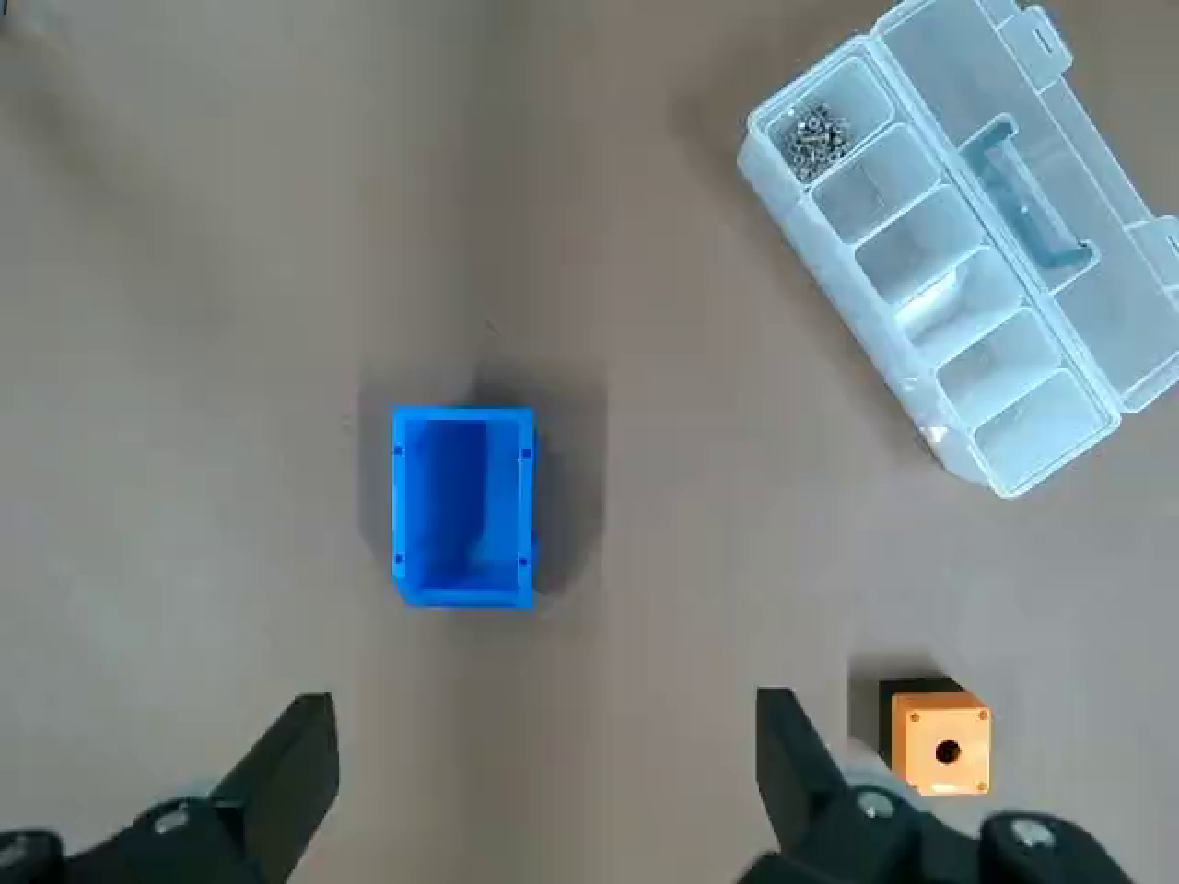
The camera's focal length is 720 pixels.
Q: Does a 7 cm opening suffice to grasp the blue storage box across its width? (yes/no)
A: No.
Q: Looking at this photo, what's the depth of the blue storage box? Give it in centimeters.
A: 65.1 cm.
